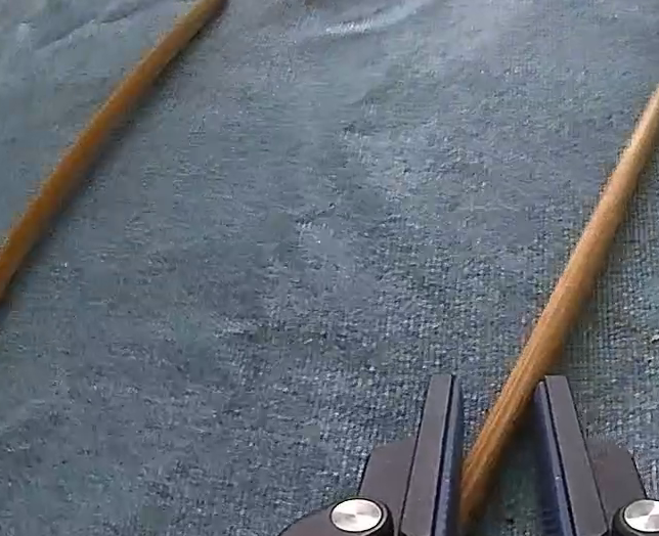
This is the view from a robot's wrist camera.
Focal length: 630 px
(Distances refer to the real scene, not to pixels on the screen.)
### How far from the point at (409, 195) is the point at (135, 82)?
10.5 cm

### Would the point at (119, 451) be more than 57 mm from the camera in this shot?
yes

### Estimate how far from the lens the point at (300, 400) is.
13.7 cm

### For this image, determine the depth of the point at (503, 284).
14.1 cm

